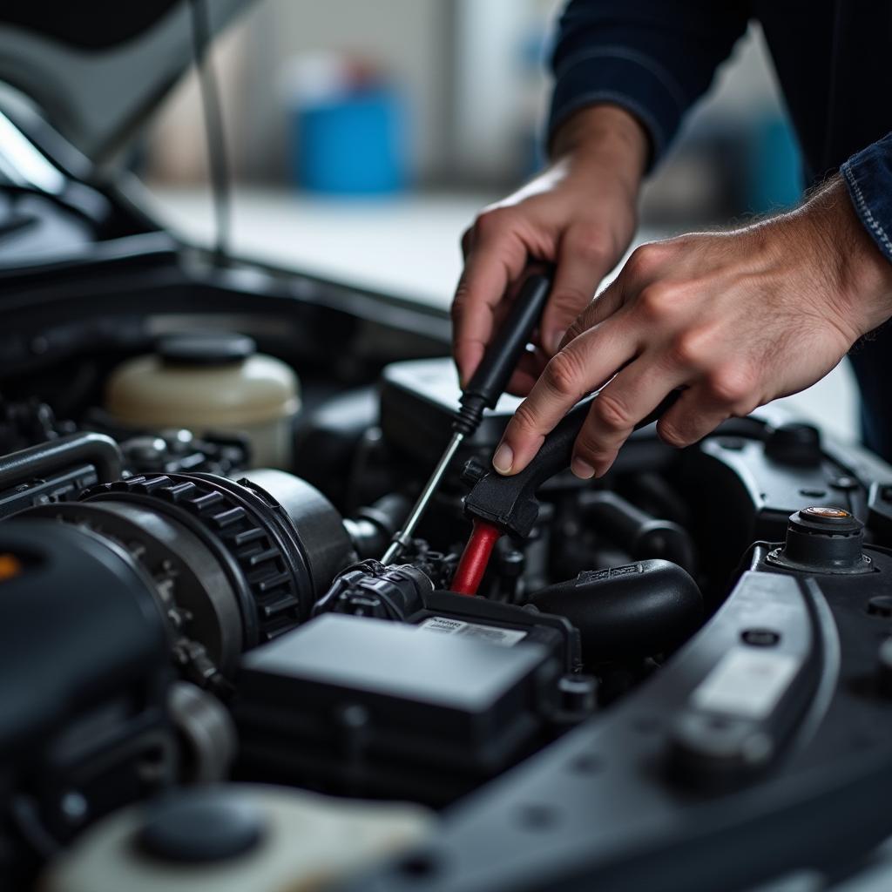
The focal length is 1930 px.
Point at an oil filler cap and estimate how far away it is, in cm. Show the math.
Pixel: (200, 827)
Endpoints: (138, 834), (263, 821)
Size in the image = √((263 - 138)² + (834 - 821)²) = 126 px
True size ≈ 5.7 cm
Distance from the camera = focal length × true size / size in the image = 1930 × 5.7 / 126 = 87.3 cm
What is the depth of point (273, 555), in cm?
111.4
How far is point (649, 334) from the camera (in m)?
1.197
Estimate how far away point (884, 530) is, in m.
1.250
